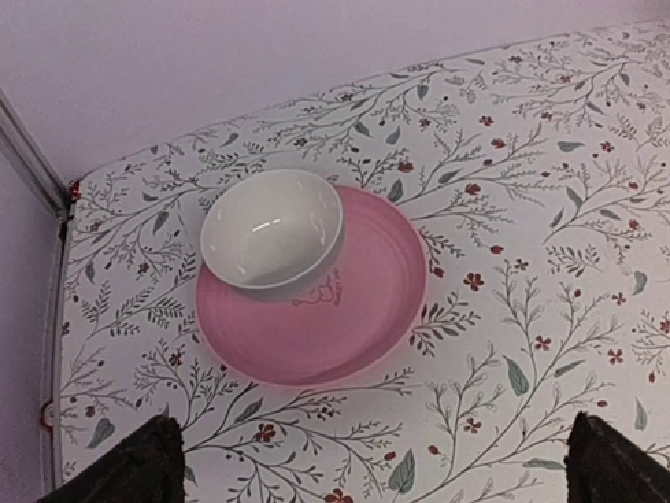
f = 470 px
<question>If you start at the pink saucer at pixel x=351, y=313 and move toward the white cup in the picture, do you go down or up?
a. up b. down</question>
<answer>a. up</answer>
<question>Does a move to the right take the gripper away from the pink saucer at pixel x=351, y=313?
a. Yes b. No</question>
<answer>a. Yes</answer>
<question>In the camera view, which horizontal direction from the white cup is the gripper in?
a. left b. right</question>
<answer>b. right</answer>
